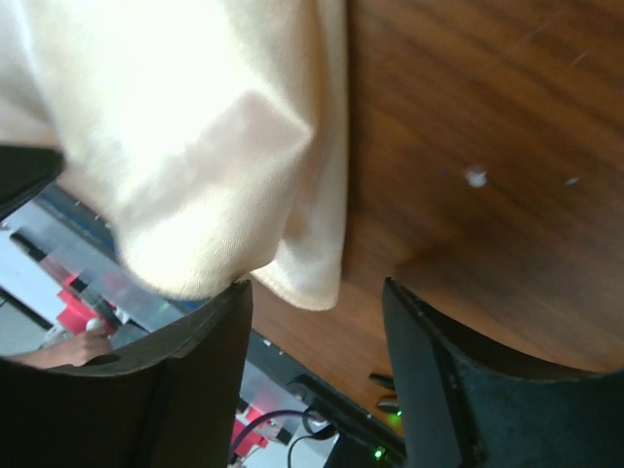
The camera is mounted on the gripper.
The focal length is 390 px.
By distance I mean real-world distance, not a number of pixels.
1. Could you work out the distance between point 199,136 and point 260,288? Tell me briefly.
Close to 14.7 cm.
2. How far does point 32,204 sit from point 543,214? Tell me briefly.
Around 53.2 cm.
3. i need the depth for point 543,214
Tell me briefly.
Estimated at 9.5 cm.
4. Is point 260,288 or is point 32,204 the farther one from the camera? Answer in a sentence.
I'd go with point 32,204.
5. whats closer to the camera point 199,136 or point 173,329
Tell me briefly.
Point 173,329.
